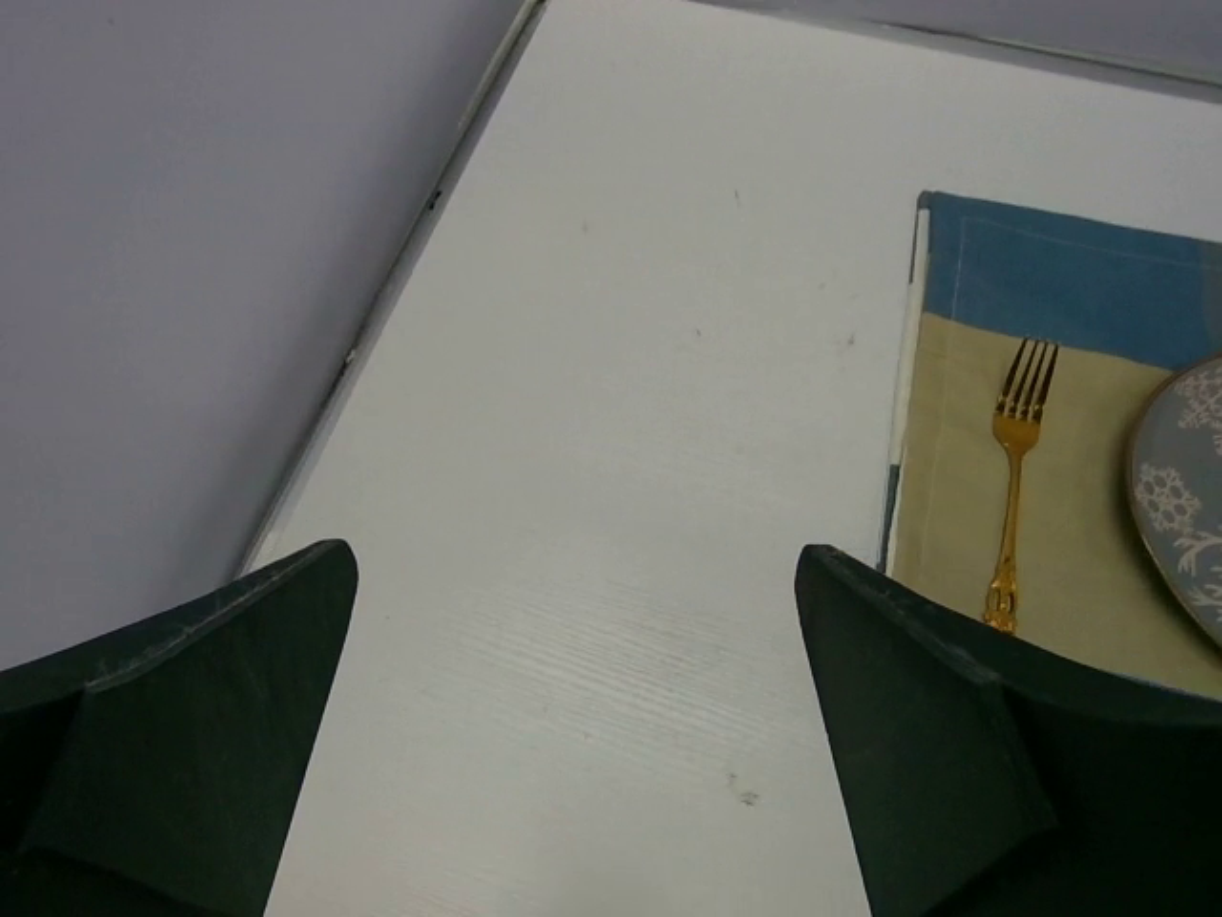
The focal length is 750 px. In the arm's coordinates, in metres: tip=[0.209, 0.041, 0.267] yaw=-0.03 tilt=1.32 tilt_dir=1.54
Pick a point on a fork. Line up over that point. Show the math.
Fork: pixel (1020, 436)
Spot straight below the gripper: (600, 714)
Gap right in the picture ≈ 0.245 m
Gap up in the picture ≈ 0.153 m
Picture right, in the arm's axes = (cos(yaw), sin(yaw)) = (cos(-0.03), sin(-0.03)) = (1.000, -0.030)
Picture up, in the arm's axes = (-sin(yaw), cos(yaw)) = (0.030, 1.000)
Move = gap right · picture right + gap up · picture up = 0.245 · (1.000, -0.030) + 0.153 · (0.030, 1.000) = (0.250, 0.146) m
New position = tip + move = (0.209, 0.041) + (0.250, 0.146) = (0.459, 0.187) m
Distance to move = √(0.250² + 0.146²) = 0.290 m
Lined up before the move (within 0.02 m)? 0.290 ≥ 0.02, so no
